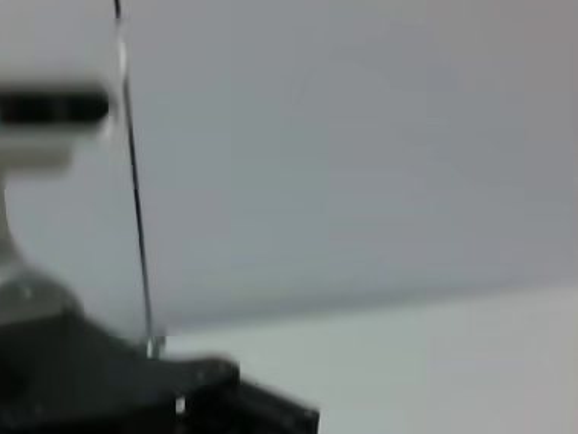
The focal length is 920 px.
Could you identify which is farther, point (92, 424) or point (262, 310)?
point (262, 310)

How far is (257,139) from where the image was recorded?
77.5 cm

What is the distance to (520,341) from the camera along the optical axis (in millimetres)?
696

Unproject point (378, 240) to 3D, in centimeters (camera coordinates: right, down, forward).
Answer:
(7.8, 2.1, 81.5)

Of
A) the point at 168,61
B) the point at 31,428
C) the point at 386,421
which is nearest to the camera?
the point at 31,428

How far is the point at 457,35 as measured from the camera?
30.51 inches

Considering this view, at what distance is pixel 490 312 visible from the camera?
754 mm

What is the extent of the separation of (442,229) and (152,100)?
0.276 metres

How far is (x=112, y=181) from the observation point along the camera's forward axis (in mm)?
766

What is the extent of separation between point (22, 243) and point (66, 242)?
37mm

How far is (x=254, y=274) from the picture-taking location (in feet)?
2.646

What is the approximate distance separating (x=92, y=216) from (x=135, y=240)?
0.042 meters

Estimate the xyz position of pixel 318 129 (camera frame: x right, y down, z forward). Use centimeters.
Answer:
(2.5, -7.3, 78.0)

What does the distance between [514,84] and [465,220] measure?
0.397ft

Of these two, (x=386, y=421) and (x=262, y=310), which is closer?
(x=386, y=421)

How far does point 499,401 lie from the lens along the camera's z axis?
608 mm

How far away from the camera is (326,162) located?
2.587 feet

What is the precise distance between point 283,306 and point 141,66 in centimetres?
24.1

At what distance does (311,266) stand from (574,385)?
0.262 m

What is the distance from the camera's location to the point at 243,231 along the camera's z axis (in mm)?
794

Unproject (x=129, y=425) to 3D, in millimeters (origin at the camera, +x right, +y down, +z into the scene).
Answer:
(-54, 71, 308)

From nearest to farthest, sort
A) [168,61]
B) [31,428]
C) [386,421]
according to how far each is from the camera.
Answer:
[31,428] < [386,421] < [168,61]
